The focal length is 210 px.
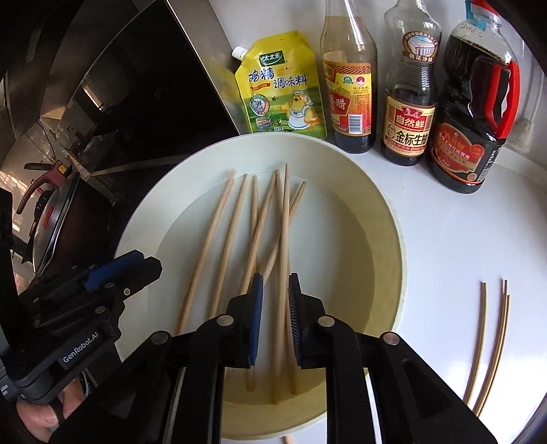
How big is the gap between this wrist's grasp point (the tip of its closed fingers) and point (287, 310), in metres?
0.056

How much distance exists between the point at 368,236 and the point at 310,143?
0.105m

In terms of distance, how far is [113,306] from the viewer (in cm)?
8.6

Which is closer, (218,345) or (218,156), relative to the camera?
(218,345)

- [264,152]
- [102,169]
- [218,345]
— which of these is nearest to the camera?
[218,345]

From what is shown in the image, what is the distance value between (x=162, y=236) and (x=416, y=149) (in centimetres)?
35.3

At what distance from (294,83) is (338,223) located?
205 millimetres

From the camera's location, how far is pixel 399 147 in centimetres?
21.4

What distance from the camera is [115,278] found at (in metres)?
0.110

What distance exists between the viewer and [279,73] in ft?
0.778

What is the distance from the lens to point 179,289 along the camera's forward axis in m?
0.216

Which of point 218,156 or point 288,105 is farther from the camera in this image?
point 288,105

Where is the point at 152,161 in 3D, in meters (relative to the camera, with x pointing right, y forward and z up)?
(-0.292, 0.421, 0.171)

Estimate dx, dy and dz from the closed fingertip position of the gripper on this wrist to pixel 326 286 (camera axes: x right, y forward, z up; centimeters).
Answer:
(4.5, 4.9, -1.1)

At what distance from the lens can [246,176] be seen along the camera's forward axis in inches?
10.17

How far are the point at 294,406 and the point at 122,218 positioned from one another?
0.350 metres

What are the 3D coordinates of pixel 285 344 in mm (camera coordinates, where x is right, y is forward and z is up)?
(10, 163, -96)

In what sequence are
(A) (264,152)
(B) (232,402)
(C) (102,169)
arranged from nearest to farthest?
1. (B) (232,402)
2. (A) (264,152)
3. (C) (102,169)

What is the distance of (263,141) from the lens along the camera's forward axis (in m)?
0.217

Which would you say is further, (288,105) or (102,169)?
(102,169)

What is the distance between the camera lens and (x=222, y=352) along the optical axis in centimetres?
6.6

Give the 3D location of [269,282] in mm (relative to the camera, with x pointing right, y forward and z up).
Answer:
(-5, 188, -45)

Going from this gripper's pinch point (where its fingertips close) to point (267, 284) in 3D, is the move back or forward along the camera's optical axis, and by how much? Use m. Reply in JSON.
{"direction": "forward", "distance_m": 0.059}

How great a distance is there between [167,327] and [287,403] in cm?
15.1

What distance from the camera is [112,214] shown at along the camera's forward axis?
0.916 ft

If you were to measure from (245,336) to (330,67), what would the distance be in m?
0.248

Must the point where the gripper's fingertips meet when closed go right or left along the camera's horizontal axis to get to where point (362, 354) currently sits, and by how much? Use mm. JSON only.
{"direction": "right", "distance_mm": 33}
